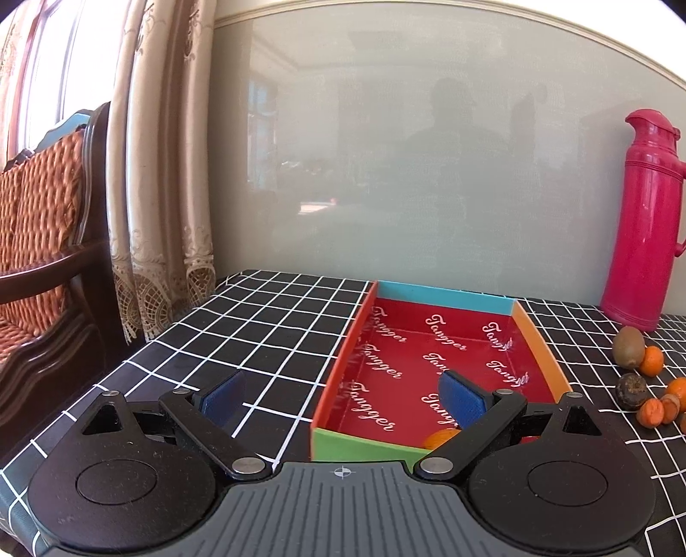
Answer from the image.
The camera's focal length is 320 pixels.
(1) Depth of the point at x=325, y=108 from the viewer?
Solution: 19.4 inches.
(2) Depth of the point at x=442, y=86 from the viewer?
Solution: 17.2 inches.
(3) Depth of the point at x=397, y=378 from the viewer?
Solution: 11.1 inches.
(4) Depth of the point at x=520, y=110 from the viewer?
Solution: 16.4 inches.
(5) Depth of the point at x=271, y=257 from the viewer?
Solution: 24.1 inches.
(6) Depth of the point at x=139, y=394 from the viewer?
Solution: 9.1 inches.
